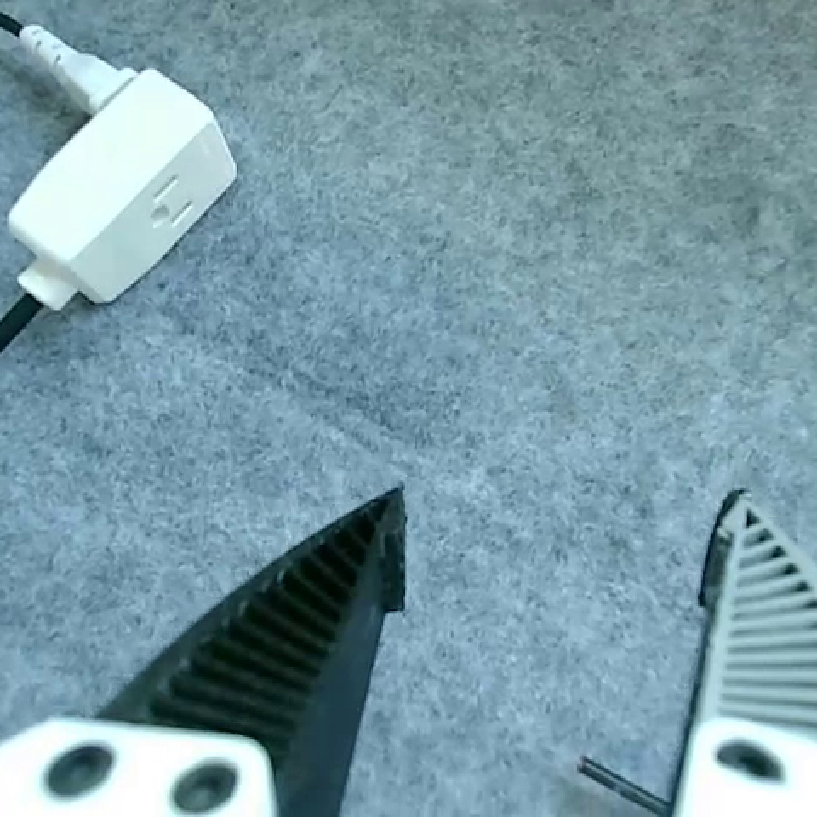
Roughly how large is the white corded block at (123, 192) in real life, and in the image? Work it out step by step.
True size ≈ 5.5 cm
Edges: (67, 302), (178, 86)
Apparent size = sqrt((178 - 67)^2 + (302 - 86)^2) = 243 px
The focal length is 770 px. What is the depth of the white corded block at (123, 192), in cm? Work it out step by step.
Depth = focal length * true size / apparent size = 770 * 5.5 / 243 = 17.4 cm
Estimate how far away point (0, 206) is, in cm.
19.4
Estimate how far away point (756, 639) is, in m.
0.092
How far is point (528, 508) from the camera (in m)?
0.182
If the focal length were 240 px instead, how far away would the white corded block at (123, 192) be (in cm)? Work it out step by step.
Depth = focal length * true size / apparent size = 240 * 5.5 / 243 = 5.4 cm
